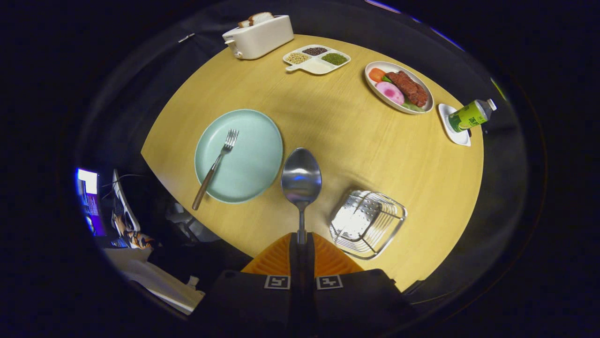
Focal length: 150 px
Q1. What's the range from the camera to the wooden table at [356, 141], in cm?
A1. 27.9 centimeters

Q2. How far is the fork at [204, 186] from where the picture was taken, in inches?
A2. 10.2 inches

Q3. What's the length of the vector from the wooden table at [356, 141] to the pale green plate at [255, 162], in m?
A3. 0.200 meters

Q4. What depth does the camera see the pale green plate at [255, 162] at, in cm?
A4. 28.4 centimeters

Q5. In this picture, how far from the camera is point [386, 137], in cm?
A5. 27.5 centimeters

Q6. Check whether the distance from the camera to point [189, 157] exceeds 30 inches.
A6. No

